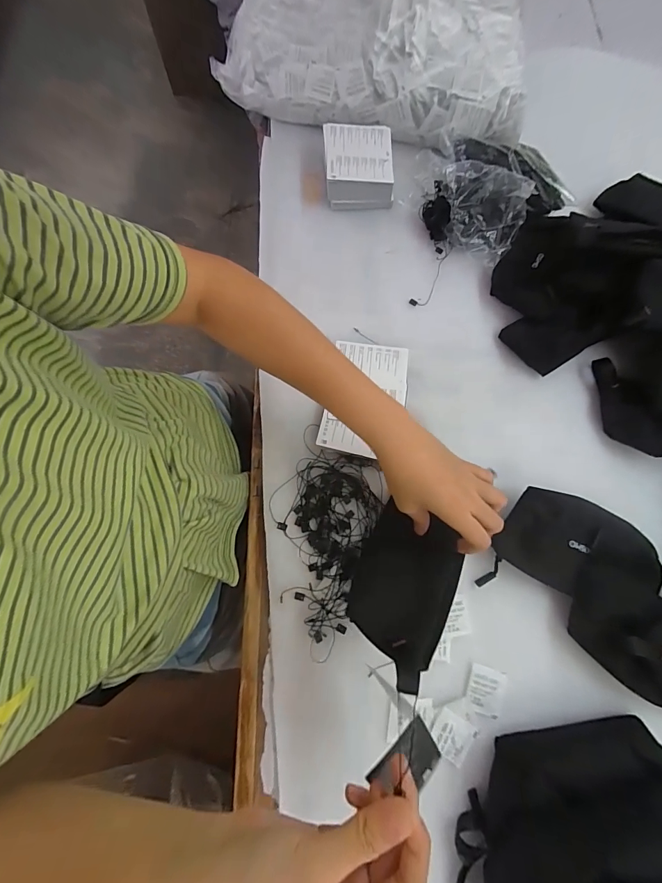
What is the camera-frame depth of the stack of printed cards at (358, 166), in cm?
55.1
